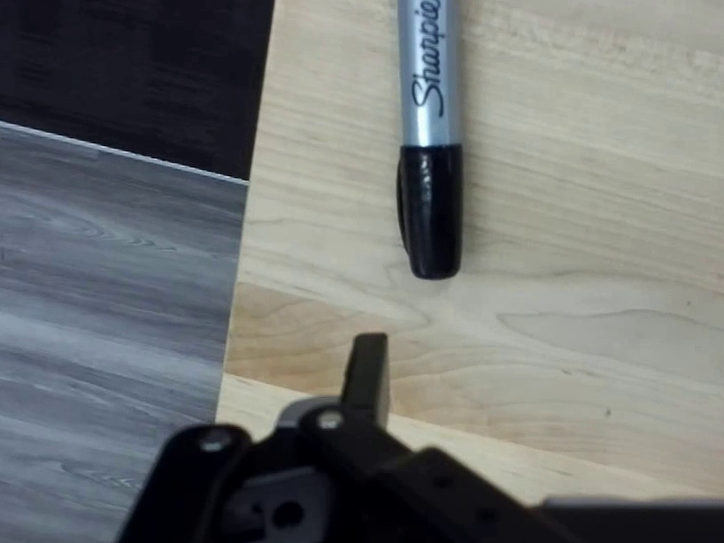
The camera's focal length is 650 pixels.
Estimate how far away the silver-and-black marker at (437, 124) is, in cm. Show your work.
Actual size ≈ 2.0 cm
Endpoints: (402, 125), (460, 124)
Size in the image = √((460 − 402)² + (125 − 124)²) = 58 px
Depth = focal length × actual size / size in the image = 650 × 2.0 / 58 = 22.4 cm
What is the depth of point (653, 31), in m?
0.234
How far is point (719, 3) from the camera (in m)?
0.230
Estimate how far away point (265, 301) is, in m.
0.271
